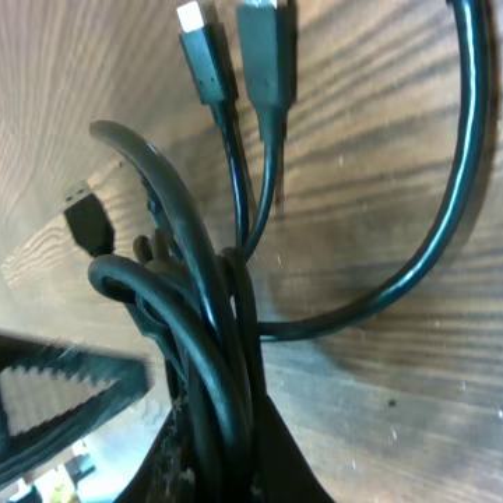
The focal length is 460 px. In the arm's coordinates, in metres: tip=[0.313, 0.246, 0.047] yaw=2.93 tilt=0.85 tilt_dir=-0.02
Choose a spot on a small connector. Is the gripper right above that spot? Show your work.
Small connector: at (199, 37)
Where the gripper would land: (385, 306)
Offset right in the picture ≈ -0.073 m
Offset up in the picture ≈ 0.061 m
Picture right, in the arm's axes = (cos(yaw), sin(yaw)) = (cos(2.93), sin(2.93)) = (-0.978, 0.210)
Picture up, in the arm's axes = (-sin(yaw), cos(yaw)) = (-0.210, -0.978)
Move = offset right × picture right + offset up × picture up = -0.073 × (-0.978, 0.210) + 0.061 × (-0.210, -0.978) = (0.059, -0.075) m
Goal = tip + move = (0.313, 0.246) + (0.059, -0.075) = (0.372, 0.171) m
Length of the move = √(0.059² + (-0.075)²) = 0.095 m
Lined up (within 0.02 m)? 0.095 ≥ 0.02, so no
